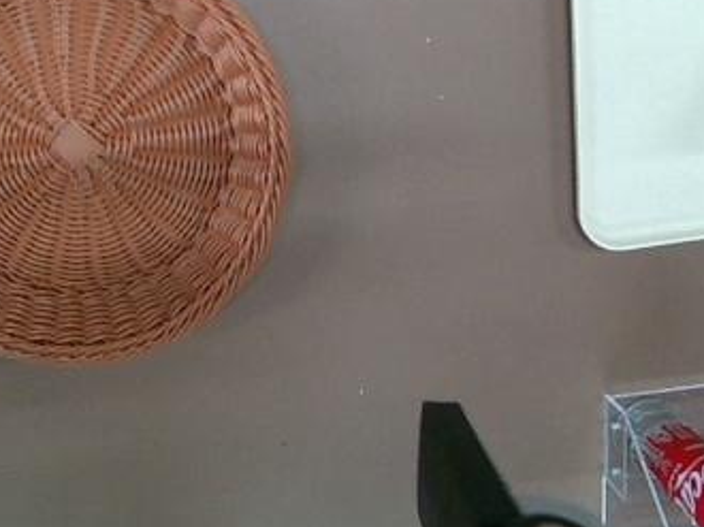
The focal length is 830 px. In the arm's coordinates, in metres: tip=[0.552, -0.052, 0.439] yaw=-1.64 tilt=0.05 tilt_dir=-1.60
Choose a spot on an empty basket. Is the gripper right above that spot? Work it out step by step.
Empty basket: pixel (65, 141)
Going straight down, the gripper lands at: (192, 125)
Gap right in the picture: about -0.090 m
Gap up in the picture: about -0.010 m
Picture right, in the arm's axes = (cos(yaw), sin(yaw)) = (cos(-1.64), sin(-1.64)) = (-0.069, -0.998)
Picture up, in the arm's axes = (-sin(yaw), cos(yaw)) = (0.998, -0.069)
Move = gap right * picture right + gap up * picture up = -0.090 * (-0.069, -0.998) + (-0.010) * (0.998, -0.069) = (-0.004, 0.091) m
New position = tip + move = (0.552, -0.052) + (-0.004, 0.091) = (0.548, 0.039) m
Length of the move = sqrt((-0.004)^2 + 0.091^2) = 0.091 m
Lined up (within 0.02 m)? 0.091 >= 0.02, so no
